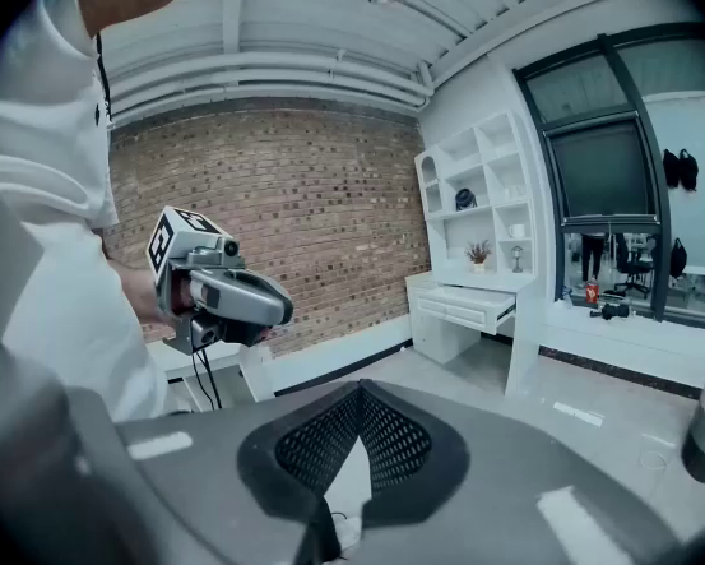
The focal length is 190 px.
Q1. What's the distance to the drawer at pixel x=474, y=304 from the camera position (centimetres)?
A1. 86.8 centimetres

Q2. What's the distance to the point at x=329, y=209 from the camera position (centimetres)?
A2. 157.2 centimetres

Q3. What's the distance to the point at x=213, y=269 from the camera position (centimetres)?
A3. 18.8 centimetres

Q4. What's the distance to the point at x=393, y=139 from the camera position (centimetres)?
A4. 175.4 centimetres

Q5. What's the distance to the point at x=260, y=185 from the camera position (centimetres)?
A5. 134.1 centimetres

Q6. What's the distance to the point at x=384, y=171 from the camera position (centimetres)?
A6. 174.4 centimetres

